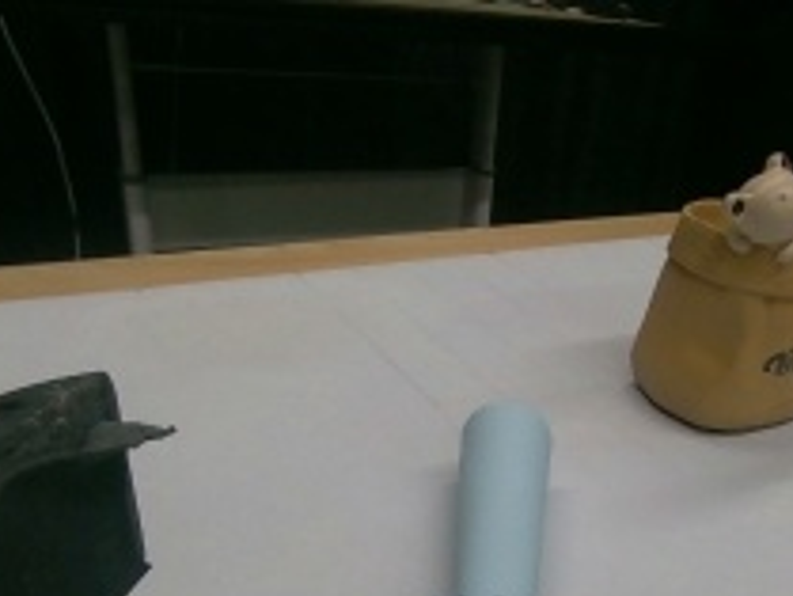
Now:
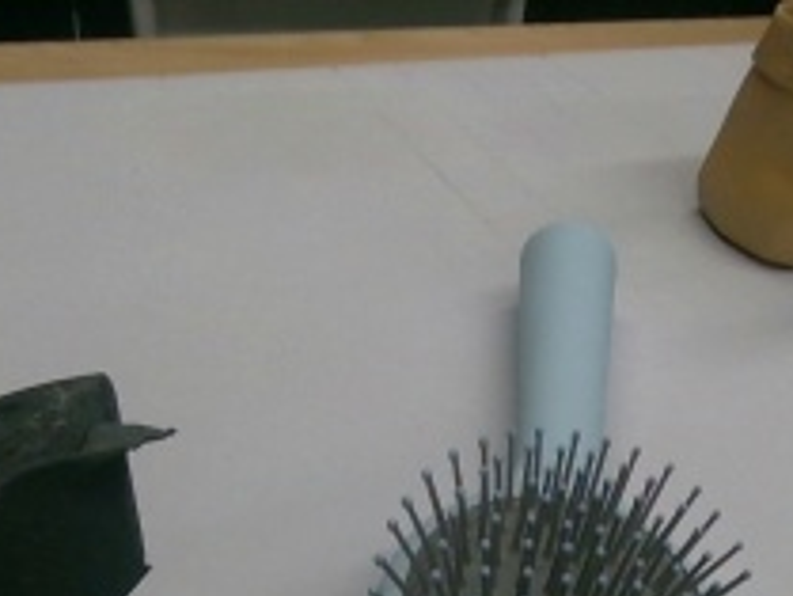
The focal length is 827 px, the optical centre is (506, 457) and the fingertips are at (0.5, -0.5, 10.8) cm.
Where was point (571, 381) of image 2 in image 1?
[506, 549]
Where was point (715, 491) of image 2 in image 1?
out of view
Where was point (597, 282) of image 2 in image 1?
[533, 456]
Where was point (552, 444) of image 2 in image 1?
out of view
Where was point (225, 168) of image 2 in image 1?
[191, 368]
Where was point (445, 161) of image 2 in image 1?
[396, 351]
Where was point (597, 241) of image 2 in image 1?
[532, 418]
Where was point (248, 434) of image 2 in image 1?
out of view
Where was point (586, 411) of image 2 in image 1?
[521, 577]
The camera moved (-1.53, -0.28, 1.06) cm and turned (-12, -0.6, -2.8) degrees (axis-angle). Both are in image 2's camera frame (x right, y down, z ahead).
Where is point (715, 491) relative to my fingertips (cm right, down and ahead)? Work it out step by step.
In image 1: out of view, so can't triangulate
Depth ≈ 22.0 cm
Right of the camera = (x - centre x) × depth / focal length = (715 - 506) × 22.0 / 827 = 5.6 cm
Down from the camera = (y - centre y) × depth / focal length = (491 - 457) × 22.0 / 827 = 0.9 cm
Offset = (right, down, depth) - fingertips = (5.6, 0.9, 22.0) - (0.5, -0.5, 10.8) = (5.1, 1.4, 11.2) cm
Between the fingers? no
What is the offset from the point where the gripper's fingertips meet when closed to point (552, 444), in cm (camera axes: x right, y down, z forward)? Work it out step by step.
In image 1: out of view, so can't triangulate
Depth ≈ 19.8 cm
Right of the camera = (x - centre x) × depth / focal length = (552 - 506) × 19.8 / 827 = 1.1 cm
Down from the camera = (y - centre y) × depth / focal length = (444 - 457) × 19.8 / 827 = -0.3 cm
Offset = (right, down, depth) - fingertips = (1.1, -0.3, 19.8) - (0.5, -0.5, 10.8) = (0.6, 0.2, 9.0) cm
Between the fingers? no
